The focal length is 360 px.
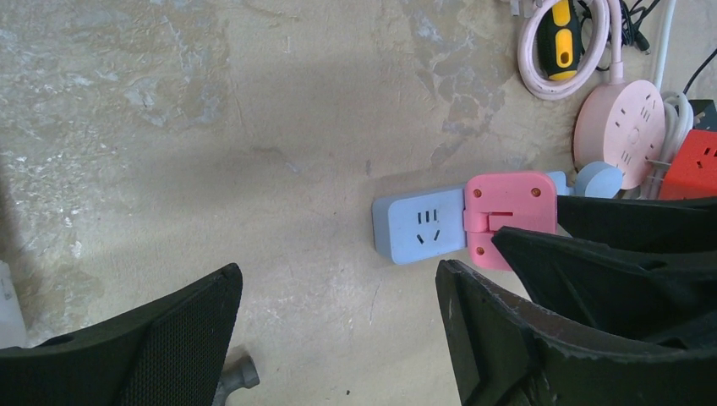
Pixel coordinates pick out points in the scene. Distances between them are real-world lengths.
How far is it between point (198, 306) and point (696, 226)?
9.71 inches

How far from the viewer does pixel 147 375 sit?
78 mm

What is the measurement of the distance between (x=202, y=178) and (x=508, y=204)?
18.8cm

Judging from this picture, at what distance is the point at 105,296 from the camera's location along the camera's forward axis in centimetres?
19.2

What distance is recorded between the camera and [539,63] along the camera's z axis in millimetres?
309

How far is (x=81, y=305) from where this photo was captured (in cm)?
18.7

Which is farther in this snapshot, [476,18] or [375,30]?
[476,18]

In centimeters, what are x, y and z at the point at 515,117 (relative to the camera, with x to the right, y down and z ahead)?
(12.8, -7.5, 30.5)

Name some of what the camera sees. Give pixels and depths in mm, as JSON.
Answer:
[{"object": "pink round socket", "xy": [630, 131], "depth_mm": 327}, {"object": "strip", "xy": [420, 227], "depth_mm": 242}, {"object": "plug", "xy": [510, 216], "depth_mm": 235}]

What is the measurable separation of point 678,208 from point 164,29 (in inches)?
11.61

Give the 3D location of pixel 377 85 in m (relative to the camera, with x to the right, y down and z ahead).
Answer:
(0.009, -0.082, 0.246)

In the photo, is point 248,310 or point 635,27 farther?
point 635,27

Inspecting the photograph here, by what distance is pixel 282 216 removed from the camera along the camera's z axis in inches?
9.01

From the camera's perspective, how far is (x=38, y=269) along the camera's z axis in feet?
0.58

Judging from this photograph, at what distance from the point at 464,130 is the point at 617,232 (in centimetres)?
12.4

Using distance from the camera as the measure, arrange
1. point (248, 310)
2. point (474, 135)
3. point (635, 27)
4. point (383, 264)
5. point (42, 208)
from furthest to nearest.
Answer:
1. point (635, 27)
2. point (474, 135)
3. point (383, 264)
4. point (248, 310)
5. point (42, 208)

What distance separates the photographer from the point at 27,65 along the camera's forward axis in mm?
167

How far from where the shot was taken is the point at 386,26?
0.799 feet
